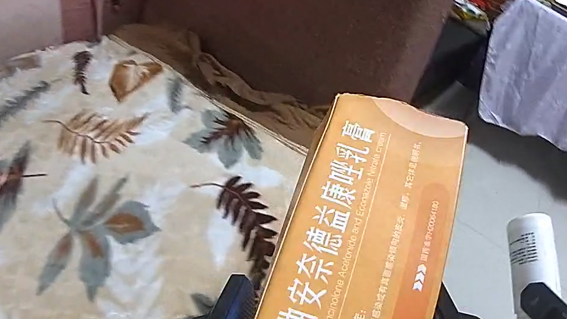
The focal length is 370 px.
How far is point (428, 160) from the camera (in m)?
0.113
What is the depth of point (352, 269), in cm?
9.8
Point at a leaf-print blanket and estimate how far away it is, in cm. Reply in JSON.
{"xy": [136, 194], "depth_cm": 41.4}
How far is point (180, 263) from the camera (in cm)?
37.1
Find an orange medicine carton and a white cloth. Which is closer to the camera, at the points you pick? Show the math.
Orange medicine carton: at (345, 308), depth ≈ 9.3 cm
White cloth: at (555, 81), depth ≈ 139.4 cm
Comparison: 9.3 < 139.4
Closer to the camera: orange medicine carton
